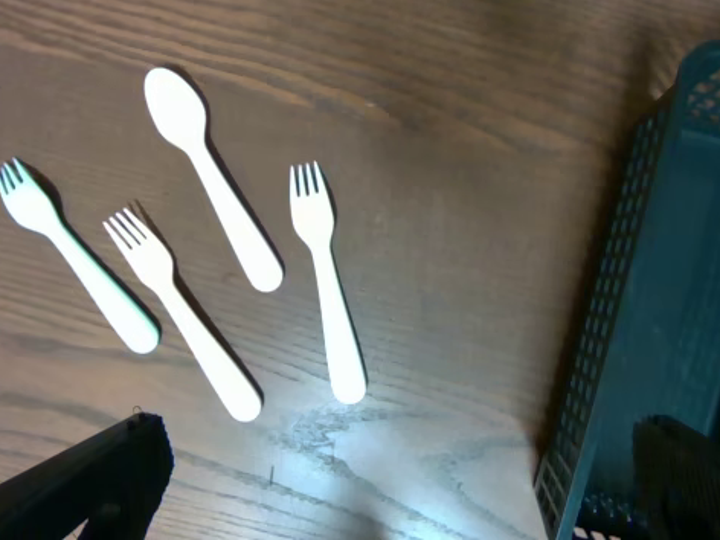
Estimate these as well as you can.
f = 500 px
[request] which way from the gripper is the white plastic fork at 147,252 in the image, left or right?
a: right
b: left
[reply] b
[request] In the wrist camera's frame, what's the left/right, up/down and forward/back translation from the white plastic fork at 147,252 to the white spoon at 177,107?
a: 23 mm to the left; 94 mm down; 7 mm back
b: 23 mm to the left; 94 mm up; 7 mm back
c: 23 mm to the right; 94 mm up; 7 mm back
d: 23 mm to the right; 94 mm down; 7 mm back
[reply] c
